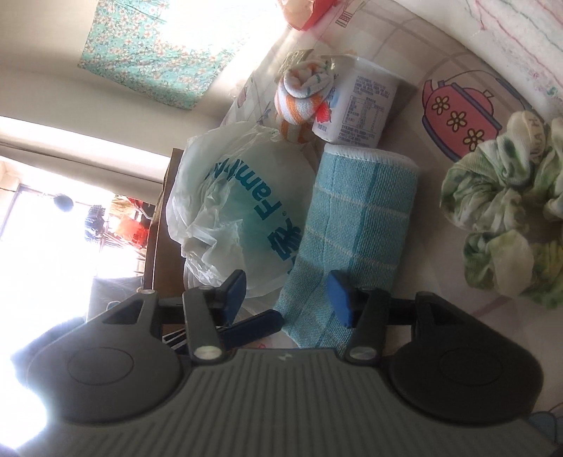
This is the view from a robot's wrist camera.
the point at (311, 148) distance from lens (centimetres)	26.4
depth reading for the point at (141, 232) (centimetres)	213.2
measured depth of the point at (372, 141) (centimetres)	17.1
camera-nearest of the point at (212, 213) and the point at (193, 47)	point at (212, 213)
the point at (129, 101) camera range (centimetres)	164.7
Distance (the point at (129, 101), the point at (193, 47)) (centimetres)	65.6
the point at (94, 32) observed depth (centimetres)	115.7
